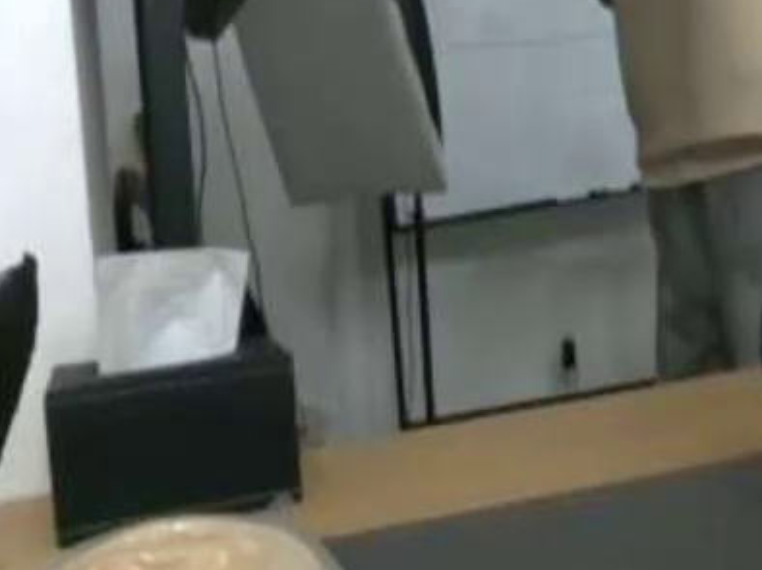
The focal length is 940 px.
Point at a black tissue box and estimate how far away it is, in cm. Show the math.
Pixel: (186, 439)
Opposite edges: (50, 458), (296, 424)
Size in the image = √((296 − 50)² + (458 − 424)²) = 248 px
Actual size ≈ 19.7 cm
Distance from the camera = focal length × actual size ÷ size in the image = 940 × 19.7 ÷ 248 = 74.7 cm
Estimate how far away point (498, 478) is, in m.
0.78
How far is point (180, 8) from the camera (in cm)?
102.7
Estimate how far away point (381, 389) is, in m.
3.34
